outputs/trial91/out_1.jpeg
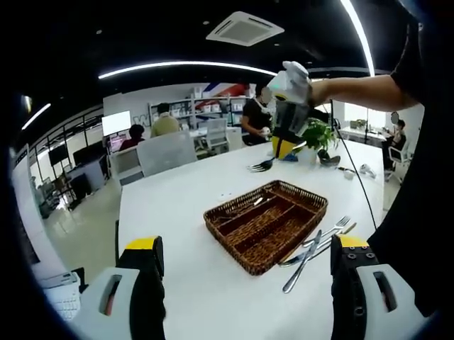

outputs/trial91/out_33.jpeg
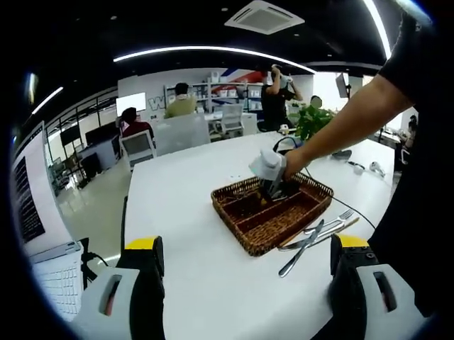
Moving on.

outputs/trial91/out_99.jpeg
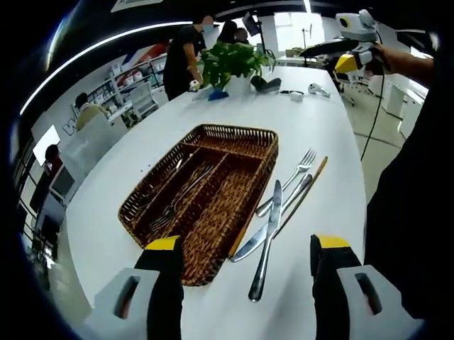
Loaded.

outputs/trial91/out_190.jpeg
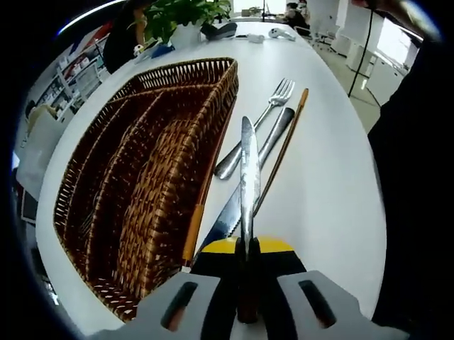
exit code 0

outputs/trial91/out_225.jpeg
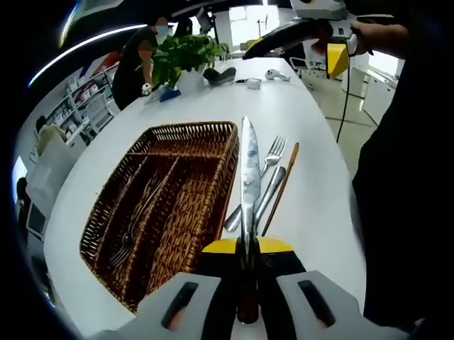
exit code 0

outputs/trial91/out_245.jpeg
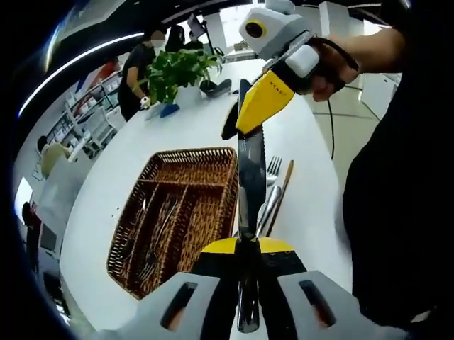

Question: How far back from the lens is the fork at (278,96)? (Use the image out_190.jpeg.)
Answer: about 20.9 cm

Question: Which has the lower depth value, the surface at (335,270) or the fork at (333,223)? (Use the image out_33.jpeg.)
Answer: the surface at (335,270)

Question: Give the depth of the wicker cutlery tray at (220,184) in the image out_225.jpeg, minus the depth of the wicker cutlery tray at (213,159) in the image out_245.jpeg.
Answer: -14.5 cm

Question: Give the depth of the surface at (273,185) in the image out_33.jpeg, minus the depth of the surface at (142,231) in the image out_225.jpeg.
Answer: 24.1 cm

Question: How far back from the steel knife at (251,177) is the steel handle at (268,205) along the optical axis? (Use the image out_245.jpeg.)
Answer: about 17.5 cm

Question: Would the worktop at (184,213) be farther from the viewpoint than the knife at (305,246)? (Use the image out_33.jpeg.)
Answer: yes

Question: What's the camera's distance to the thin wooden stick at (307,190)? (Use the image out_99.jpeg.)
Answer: about 27.4 cm

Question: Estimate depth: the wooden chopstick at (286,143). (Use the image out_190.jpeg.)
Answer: about 16.6 cm

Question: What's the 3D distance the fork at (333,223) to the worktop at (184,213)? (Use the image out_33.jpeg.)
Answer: about 47.6 cm

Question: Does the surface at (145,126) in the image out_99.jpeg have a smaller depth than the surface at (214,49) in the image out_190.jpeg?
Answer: no

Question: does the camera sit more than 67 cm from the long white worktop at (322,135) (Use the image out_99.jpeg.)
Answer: no

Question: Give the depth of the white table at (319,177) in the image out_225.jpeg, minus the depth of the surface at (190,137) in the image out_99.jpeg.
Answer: -17.7 cm

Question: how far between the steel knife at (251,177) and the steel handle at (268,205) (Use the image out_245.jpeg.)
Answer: about 19.0 cm

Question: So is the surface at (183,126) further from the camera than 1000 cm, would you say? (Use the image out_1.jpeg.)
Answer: no

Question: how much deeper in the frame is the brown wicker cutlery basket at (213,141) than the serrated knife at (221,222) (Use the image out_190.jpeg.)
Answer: about 2.9 cm

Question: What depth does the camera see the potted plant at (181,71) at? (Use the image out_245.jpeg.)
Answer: about 45.8 cm

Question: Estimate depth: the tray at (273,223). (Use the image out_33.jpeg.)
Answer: about 40.6 cm

